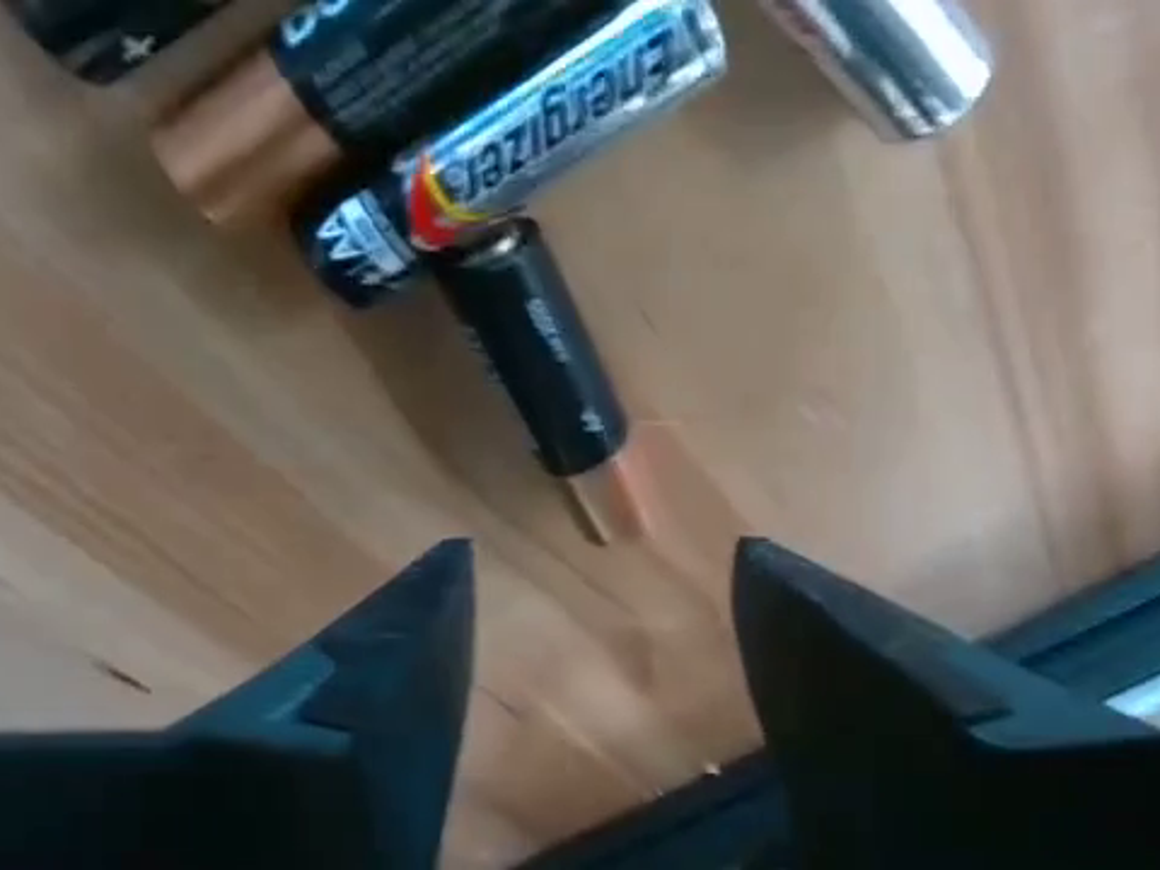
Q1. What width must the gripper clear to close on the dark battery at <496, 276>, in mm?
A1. That'd be about 14 millimetres.

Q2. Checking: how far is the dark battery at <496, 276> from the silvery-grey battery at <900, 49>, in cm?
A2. Estimated: 5.3 centimetres.

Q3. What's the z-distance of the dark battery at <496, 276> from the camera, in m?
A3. Close to 0.099 metres.

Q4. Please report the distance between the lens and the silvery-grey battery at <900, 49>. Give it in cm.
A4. About 8.8 centimetres.

